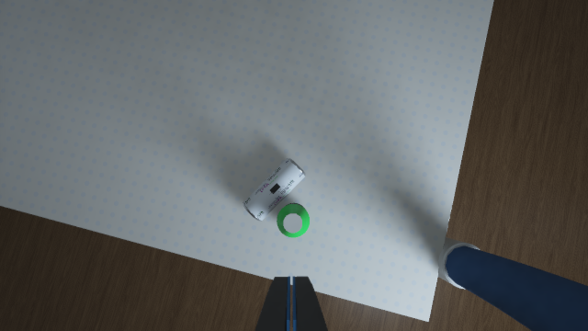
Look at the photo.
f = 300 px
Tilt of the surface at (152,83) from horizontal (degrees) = 0°
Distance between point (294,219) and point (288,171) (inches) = 5.6 inches
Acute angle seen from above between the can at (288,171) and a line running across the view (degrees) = 45°
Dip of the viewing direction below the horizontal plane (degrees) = 84°
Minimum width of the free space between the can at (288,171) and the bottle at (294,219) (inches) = 0.5 inches
